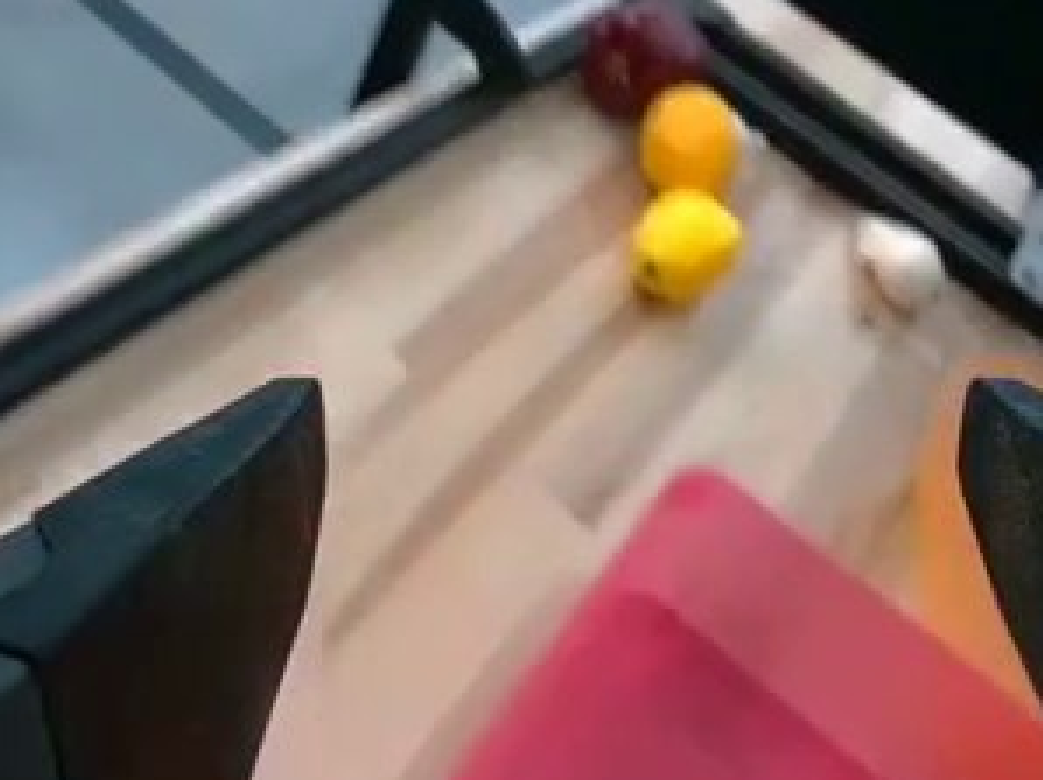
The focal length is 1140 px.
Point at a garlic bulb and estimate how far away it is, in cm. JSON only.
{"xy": [897, 260], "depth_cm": 64.8}
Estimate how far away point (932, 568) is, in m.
0.52
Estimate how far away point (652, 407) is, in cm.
52.5
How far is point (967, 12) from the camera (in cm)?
159.0
